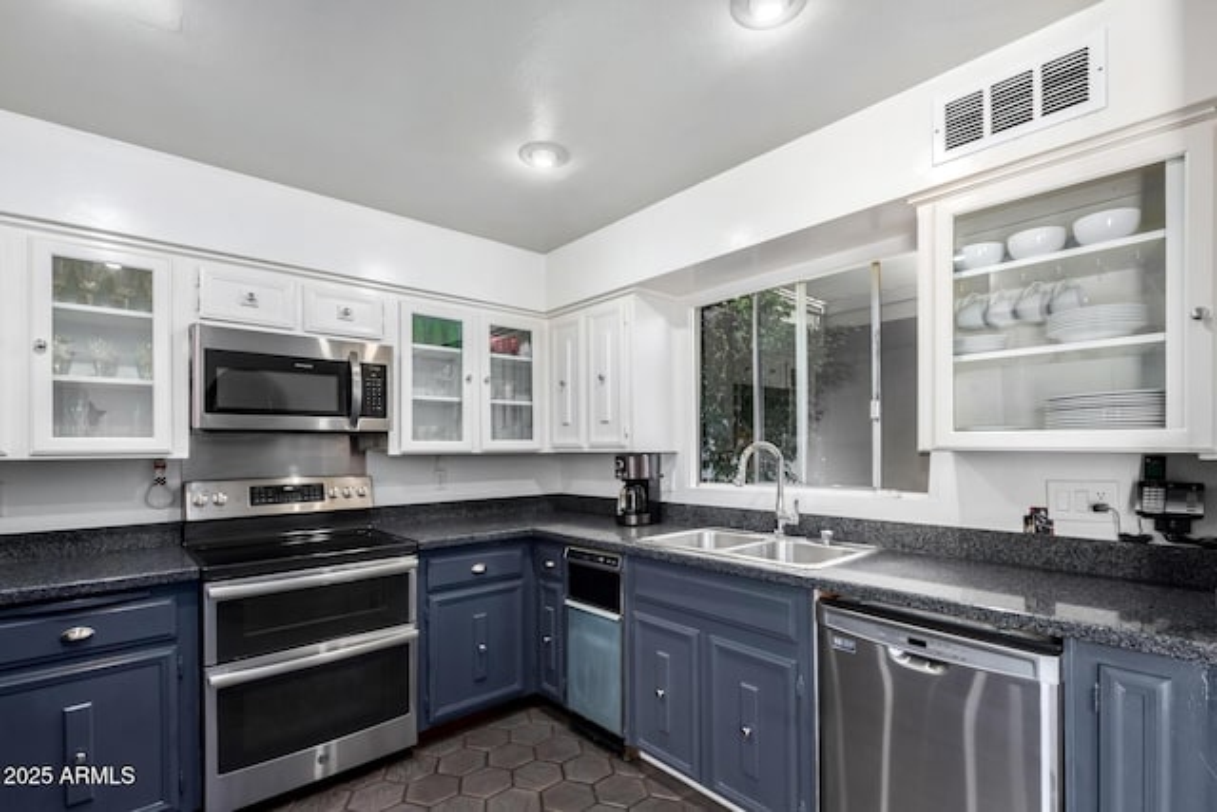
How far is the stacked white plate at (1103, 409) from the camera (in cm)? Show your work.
Opposite edges: (1042, 412), (1165, 408)
Real span ≈ 32.8 cm
Span in pixels = √((1165 - 1042)² + (412 - 408)²) = 123 px
Focal length ≈ 600 px
Depth = focal length · real span / span in pixels = 600 · 32.8 / 123 = 160.0 cm
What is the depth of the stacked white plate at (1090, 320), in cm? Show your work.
Opposite edges: (1045, 327), (1147, 316)
Real span ≈ 27.7 cm
Span in pixels = √((1147 - 1045)² + (327 - 316)²) = 103 px
Depth = focal length · real span / span in pixels = 600 · 27.7 / 103 = 161.4 cm
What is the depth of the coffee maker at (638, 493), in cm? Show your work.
Opposite edges: (637, 452), (638, 526)
Real span ≈ 37.6 cm
Span in pixels = √((638 - 637)² + (526 - 452)²) = 74 px
Depth = focal length · real span / span in pixels = 600 · 37.6 / 74 = 304.9 cm
